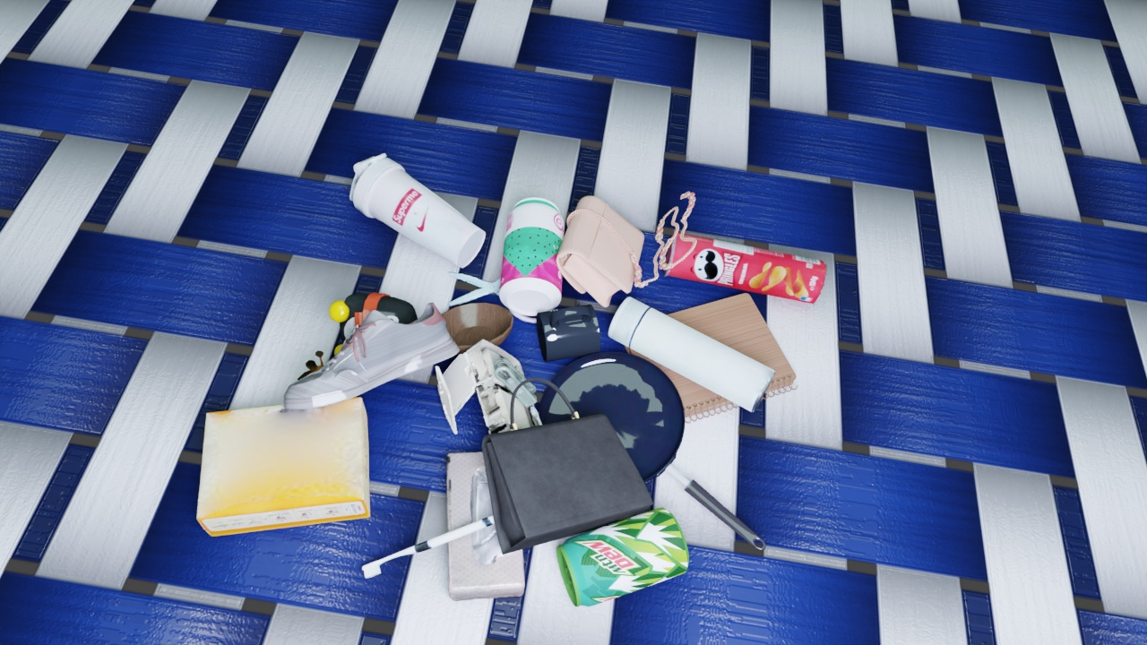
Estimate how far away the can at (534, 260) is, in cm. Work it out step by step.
Edge pixels: (540, 197), (525, 321)
Actual span across the line of sight ≈ 18.3 cm
Span in pixels = √((540 - 525)² + (321 - 197)²) = 125 px
Focal length ≈ 820 px
Depth = focal length × actual span / span in pixels = 820 × 18.3 / 125 = 120.0 cm
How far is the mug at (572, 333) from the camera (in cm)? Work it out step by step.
Edge pixels: (537, 331), (600, 331)
Actual span across the line of sight ≈ 8.8 cm
Span in pixels = 600 - 537 = 63 px
Depth = focal length × actual span / span in pixels = 820 × 8.8 / 63 = 114.5 cm
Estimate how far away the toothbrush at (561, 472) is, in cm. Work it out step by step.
Edge pixels: (561, 421), (561, 538)
Actual span across the line of sight ≈ 15.1 cm
Span in pixels = 538 - 421 = 117 px
Depth = focal length × actual span / span in pixels = 820 × 15.1 / 117 = 105.8 cm
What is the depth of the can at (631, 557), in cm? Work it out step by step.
Edge pixels: (562, 578), (684, 536)
Actual span across the line of sight ≈ 15.5 cm
Span in pixels = √((684 - 562)² + (578 - 536)²) = 129 px
Depth = focal length × actual span / span in pixels = 820 × 15.5 / 129 = 98.5 cm
